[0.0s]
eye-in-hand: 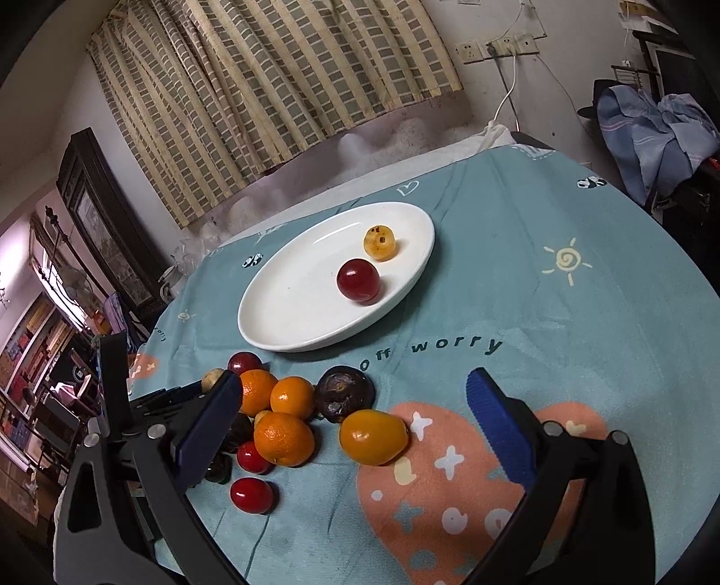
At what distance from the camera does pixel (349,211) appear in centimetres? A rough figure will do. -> 41
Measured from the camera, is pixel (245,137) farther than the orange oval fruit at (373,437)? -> Yes.
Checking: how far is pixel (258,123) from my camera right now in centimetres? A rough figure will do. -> 82
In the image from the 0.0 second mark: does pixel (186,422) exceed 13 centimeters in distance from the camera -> No.
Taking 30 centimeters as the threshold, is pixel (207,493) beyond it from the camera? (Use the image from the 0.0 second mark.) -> No.
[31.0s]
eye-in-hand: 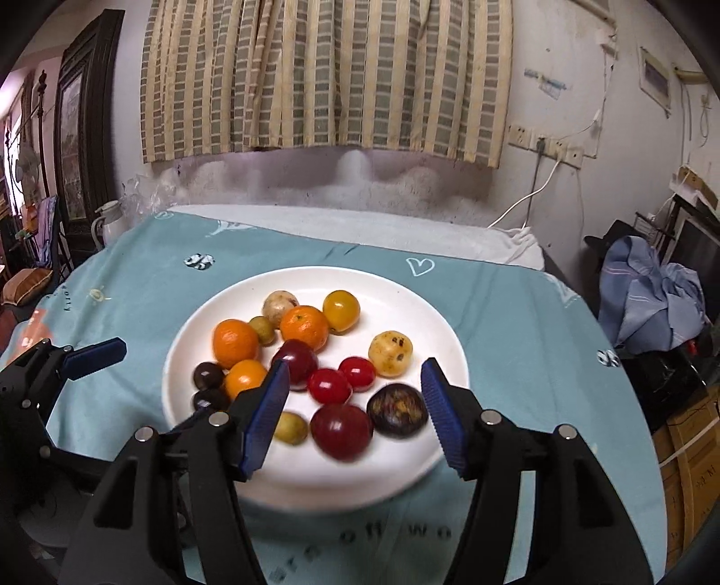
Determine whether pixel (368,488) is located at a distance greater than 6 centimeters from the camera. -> Yes.
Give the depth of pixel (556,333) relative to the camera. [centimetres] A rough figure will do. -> 26
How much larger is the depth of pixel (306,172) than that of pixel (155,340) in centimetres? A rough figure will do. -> 71
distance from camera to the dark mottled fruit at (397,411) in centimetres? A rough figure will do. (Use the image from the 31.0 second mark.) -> 18
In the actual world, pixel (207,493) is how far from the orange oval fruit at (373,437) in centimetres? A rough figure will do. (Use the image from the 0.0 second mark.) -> 19
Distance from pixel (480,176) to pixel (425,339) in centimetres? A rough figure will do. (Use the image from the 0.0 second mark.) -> 27
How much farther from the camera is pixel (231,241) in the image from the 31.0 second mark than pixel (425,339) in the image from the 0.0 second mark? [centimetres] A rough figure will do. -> 22
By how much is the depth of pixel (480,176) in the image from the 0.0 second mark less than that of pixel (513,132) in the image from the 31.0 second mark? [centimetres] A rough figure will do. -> 40
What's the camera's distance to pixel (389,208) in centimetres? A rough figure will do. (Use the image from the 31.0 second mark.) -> 100
